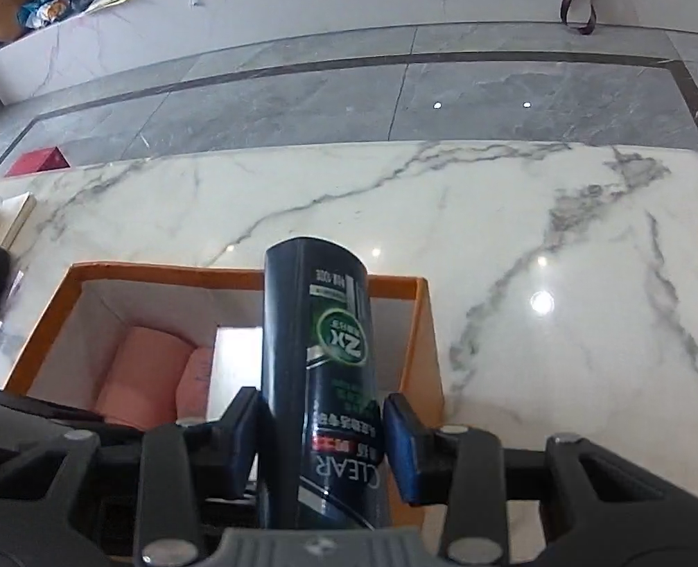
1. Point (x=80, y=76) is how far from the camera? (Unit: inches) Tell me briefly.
In camera coordinates, point (x=80, y=76) has a depth of 72.5 inches.
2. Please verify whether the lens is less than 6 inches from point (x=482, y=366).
No.
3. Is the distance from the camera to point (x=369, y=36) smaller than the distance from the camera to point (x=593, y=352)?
No.
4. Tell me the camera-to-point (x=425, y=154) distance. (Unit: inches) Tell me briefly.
In camera coordinates, point (x=425, y=154) has a depth of 17.6 inches.
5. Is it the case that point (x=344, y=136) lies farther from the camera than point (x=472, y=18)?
No.
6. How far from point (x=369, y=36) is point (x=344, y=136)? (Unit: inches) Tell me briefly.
Measured in 3D, the distance from point (x=344, y=136) to point (x=369, y=36) is 20.5 inches.
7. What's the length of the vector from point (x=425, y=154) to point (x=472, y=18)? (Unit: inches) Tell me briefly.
Between point (x=425, y=154) and point (x=472, y=18), the distance is 47.6 inches.
